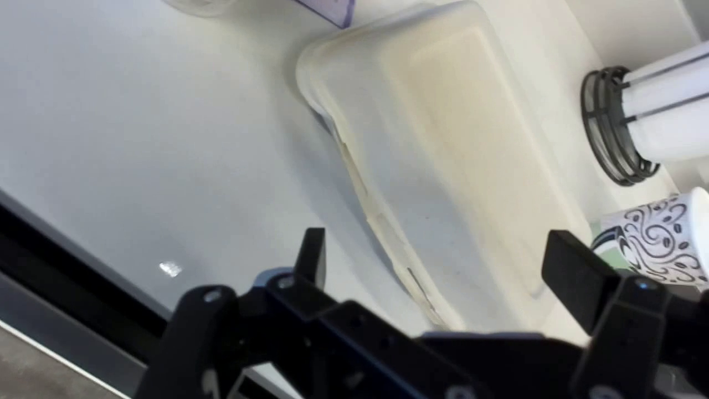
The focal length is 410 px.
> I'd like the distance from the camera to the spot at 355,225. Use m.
~0.268 meters
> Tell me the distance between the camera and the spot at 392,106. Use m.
~0.216 meters
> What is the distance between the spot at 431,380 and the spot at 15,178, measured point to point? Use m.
~0.189 meters
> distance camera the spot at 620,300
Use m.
~0.104 meters
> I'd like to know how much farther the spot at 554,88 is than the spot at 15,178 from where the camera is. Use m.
~0.308 meters
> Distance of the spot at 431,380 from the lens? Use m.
~0.072 meters
